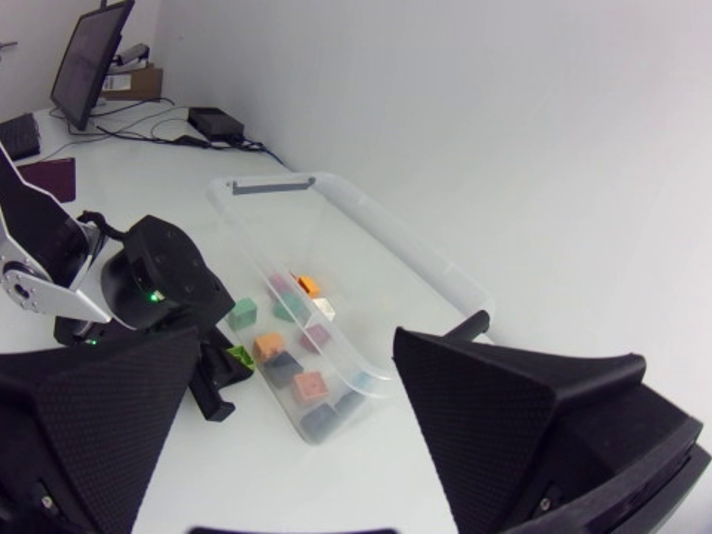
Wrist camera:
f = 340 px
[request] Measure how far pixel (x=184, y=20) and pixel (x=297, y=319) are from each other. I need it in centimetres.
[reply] 194.4
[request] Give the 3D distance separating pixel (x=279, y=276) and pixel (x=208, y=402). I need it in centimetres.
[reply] 12.2
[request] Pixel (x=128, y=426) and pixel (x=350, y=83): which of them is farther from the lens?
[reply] pixel (x=350, y=83)
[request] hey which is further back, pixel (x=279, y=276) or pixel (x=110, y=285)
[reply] pixel (x=279, y=276)
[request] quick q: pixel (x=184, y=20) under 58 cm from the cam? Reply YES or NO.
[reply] NO
